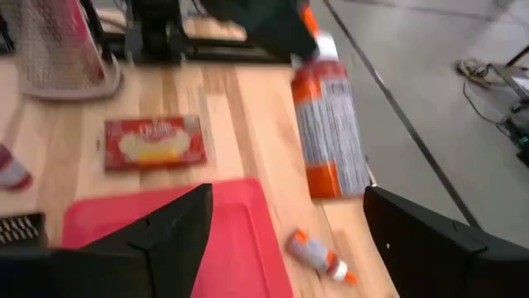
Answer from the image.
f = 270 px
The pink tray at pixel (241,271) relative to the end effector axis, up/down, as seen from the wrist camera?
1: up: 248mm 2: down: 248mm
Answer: 2
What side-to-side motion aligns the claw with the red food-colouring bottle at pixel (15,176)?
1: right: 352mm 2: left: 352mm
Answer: 2
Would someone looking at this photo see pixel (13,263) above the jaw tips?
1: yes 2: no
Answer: 2
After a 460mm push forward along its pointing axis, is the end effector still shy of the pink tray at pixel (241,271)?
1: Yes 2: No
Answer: 2
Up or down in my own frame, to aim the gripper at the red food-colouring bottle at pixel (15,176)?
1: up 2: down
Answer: 2
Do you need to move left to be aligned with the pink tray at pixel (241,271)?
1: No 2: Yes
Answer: 2
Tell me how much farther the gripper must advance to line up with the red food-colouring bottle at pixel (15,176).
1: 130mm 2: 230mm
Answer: 2
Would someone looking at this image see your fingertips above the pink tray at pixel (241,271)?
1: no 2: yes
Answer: 2
